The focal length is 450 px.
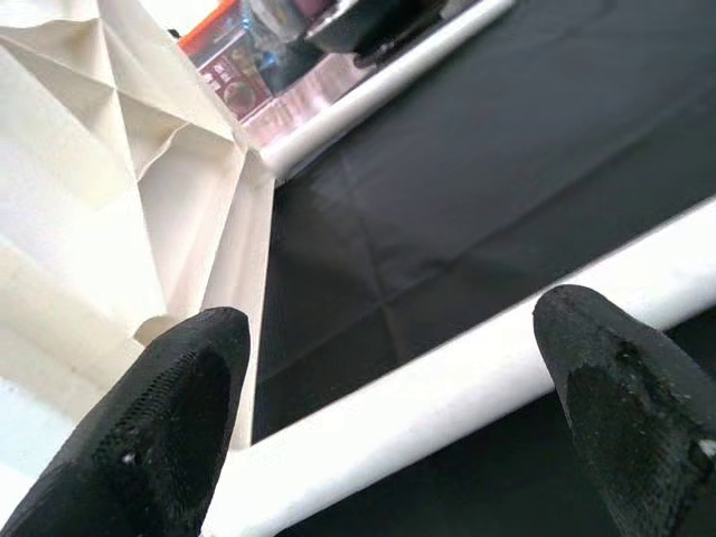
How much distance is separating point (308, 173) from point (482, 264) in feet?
1.276

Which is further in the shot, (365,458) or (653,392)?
(365,458)

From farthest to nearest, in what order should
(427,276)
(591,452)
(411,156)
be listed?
(411,156), (427,276), (591,452)

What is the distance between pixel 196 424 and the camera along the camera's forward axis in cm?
7.3

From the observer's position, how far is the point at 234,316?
3.75 inches

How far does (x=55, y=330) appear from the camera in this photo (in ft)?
0.533

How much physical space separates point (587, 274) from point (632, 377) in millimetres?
126

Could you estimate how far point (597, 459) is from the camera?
0.078 meters

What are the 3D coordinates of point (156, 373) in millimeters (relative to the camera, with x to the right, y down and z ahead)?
(-30, 17, 69)

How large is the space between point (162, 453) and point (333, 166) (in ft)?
1.784

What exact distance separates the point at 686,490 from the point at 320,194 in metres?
0.505

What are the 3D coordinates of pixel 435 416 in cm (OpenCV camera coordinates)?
(3.3, 6.3, 18.7)

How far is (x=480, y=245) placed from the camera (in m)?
0.304

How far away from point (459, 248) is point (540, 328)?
0.220 metres

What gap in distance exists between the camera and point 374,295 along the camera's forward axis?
333mm

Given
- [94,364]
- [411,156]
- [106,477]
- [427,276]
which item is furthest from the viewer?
[411,156]

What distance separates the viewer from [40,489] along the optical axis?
0.055 m

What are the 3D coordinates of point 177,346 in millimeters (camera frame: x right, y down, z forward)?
(-30, 14, 76)

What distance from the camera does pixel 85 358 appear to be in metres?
0.165

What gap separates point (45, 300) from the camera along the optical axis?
0.159m

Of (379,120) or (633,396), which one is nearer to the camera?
(633,396)
